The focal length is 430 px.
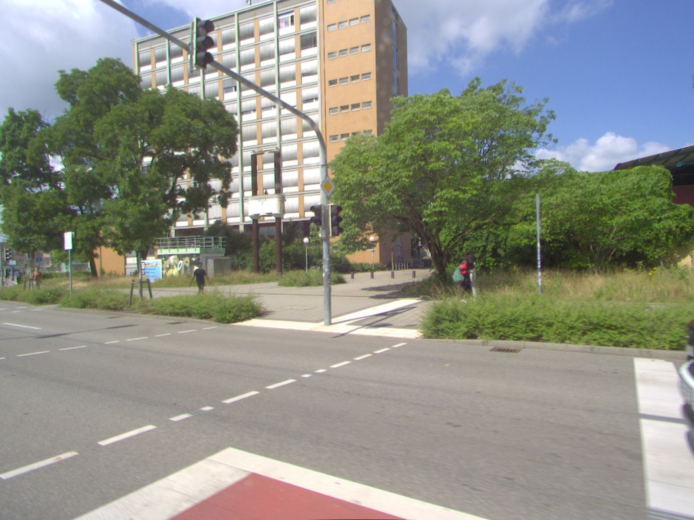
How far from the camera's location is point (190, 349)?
859 cm

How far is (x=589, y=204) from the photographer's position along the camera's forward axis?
15.8 meters

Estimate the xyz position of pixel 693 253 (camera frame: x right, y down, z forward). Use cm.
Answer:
(1851, -34, 2220)

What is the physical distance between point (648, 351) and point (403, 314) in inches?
261

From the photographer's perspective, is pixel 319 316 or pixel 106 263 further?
pixel 106 263

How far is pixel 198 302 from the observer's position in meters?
14.0

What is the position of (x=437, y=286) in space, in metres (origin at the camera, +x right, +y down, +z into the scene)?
(4.11, 1.14, 19.10)

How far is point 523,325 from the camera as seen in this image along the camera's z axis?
825 cm

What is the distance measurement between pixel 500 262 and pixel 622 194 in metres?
8.40

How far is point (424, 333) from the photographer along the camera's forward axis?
31.0 feet

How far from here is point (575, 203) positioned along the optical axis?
646 inches

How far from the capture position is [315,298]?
59.3ft

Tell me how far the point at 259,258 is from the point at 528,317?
105 ft

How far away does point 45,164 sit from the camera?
39180mm

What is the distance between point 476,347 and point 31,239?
85.5 feet

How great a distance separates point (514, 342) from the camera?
319 inches

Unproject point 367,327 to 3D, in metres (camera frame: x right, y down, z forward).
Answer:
(0.54, 1.67, 10.90)

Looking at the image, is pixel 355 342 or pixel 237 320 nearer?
pixel 355 342

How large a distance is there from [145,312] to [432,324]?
11.2 metres

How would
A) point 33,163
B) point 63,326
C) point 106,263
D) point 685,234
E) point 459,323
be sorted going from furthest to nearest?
point 106,263, point 33,163, point 685,234, point 63,326, point 459,323

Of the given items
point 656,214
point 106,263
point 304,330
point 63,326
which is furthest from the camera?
point 106,263

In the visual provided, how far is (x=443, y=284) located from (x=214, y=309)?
34.0 ft

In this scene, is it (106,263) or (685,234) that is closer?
(685,234)
